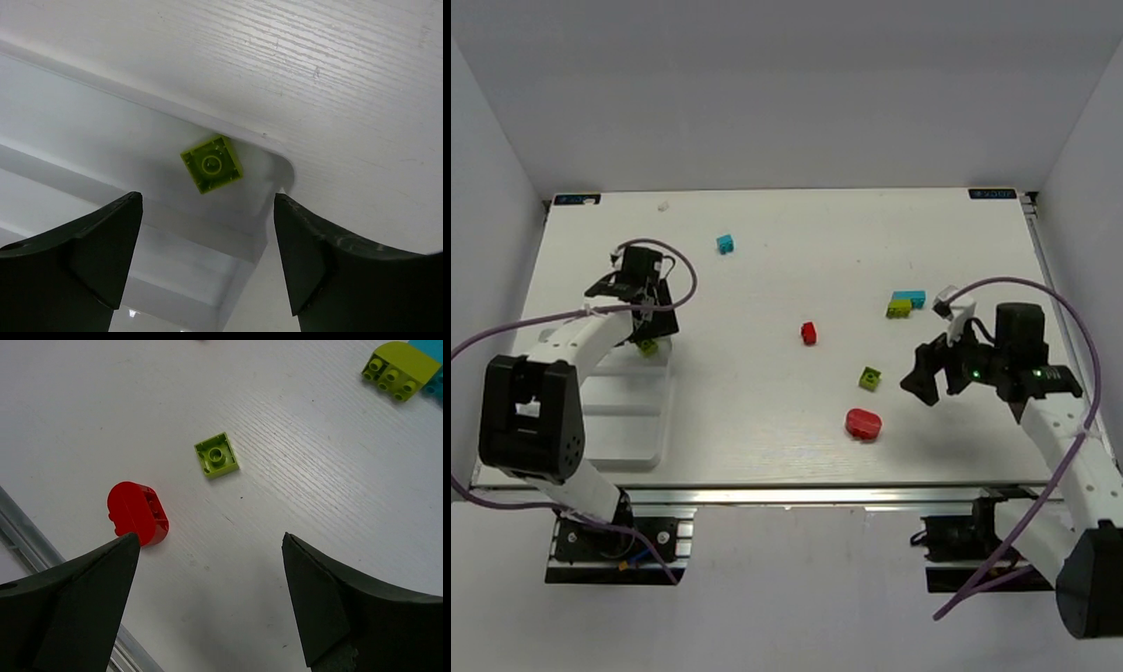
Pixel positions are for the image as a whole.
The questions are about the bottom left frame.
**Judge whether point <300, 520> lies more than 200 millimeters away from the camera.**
Yes

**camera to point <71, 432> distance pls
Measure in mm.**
302 millimeters or so.

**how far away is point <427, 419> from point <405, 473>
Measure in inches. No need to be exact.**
I'd say 2 inches.

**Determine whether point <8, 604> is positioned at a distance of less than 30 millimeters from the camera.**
No

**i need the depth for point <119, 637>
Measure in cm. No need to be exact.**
Around 28 centimeters.

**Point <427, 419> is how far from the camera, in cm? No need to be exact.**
About 23 centimeters from the camera.

